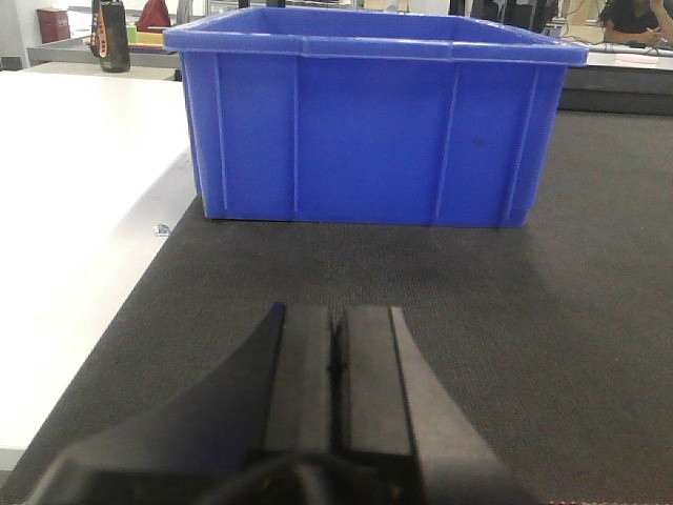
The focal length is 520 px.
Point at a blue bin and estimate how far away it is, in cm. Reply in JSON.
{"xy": [368, 116], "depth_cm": 45.5}
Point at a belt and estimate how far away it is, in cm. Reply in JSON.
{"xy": [526, 316], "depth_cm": 37.5}
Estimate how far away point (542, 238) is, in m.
0.49
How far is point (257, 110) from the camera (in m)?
0.45
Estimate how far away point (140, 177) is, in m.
0.67
